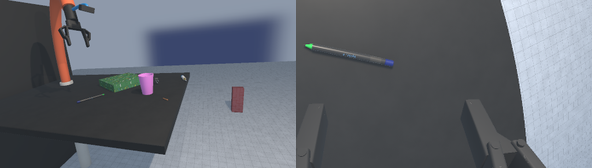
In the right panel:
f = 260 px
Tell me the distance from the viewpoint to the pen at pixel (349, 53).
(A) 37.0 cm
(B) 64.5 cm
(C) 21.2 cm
A
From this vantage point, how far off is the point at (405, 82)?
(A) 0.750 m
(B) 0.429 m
B
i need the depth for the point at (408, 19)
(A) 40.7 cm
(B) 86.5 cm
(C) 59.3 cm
A
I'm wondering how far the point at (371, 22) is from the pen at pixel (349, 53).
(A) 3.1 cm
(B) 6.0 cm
B
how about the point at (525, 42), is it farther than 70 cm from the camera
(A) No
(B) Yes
B
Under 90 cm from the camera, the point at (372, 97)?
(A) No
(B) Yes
B
